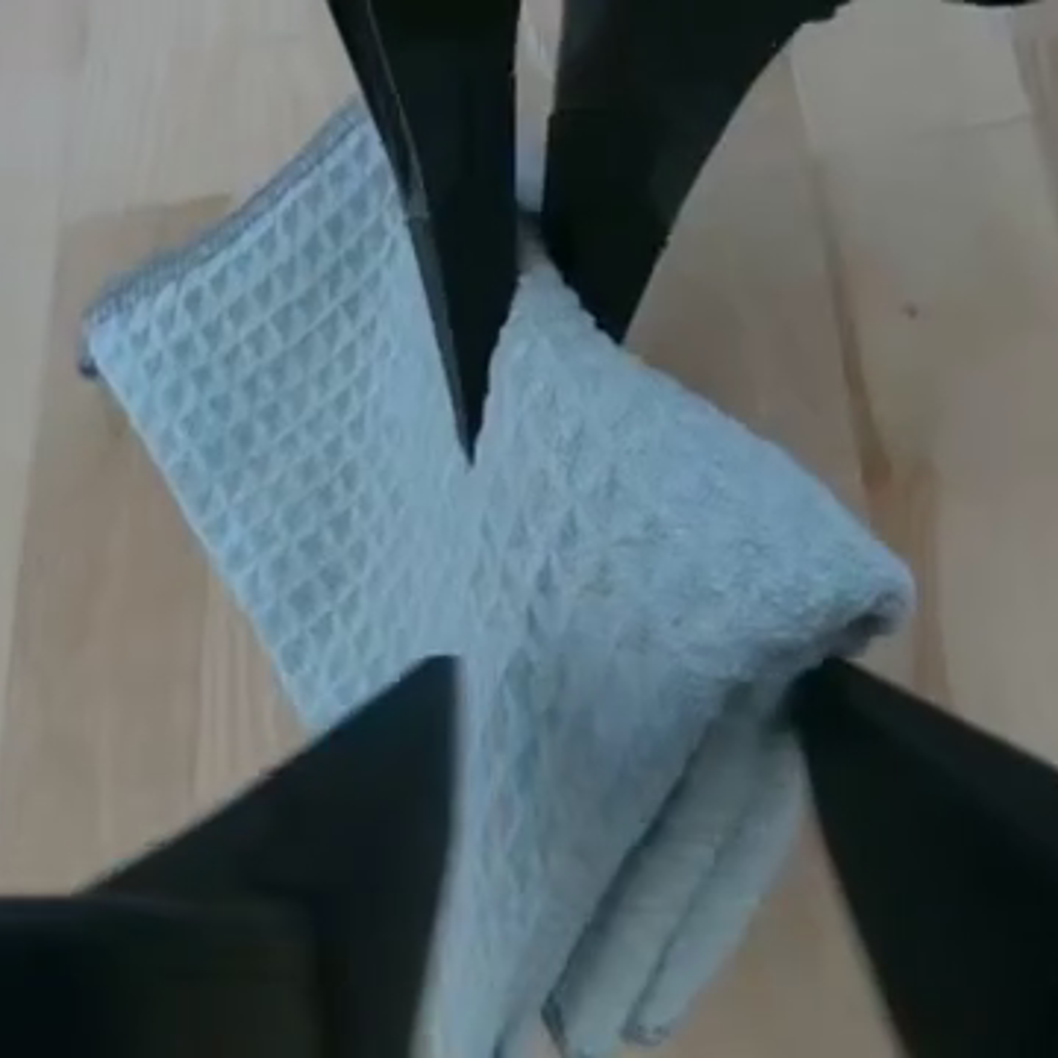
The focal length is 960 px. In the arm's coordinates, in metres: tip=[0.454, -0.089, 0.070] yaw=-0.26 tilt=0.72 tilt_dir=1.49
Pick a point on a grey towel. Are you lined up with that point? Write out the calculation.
Grey towel: pixel (542, 559)
Spot straight below the gripper: (636, 705)
Error right in the image: about -0.011 m
Error up in the image: about 0.019 m
Image right, in the arm's axes = (cos(yaw), sin(yaw)) = (cos(-0.26), sin(-0.26)) = (0.966, -0.257)
Image up, in the arm's axes = (-sin(yaw), cos(yaw)) = (0.257, 0.966)
Move = error right * image right + error up * image up = -0.011 * (0.966, -0.257) + 0.019 * (0.257, 0.966) = (-0.006, 0.021) m
Goal = tip + move = (0.454, -0.089) + (-0.006, 0.021) = (0.448, -0.068) m
Distance to move = sqrt((-0.006)^2 + 0.021^2) = 0.022 m
Lined up (within 0.02 m)? 0.022 >= 0.02, so no
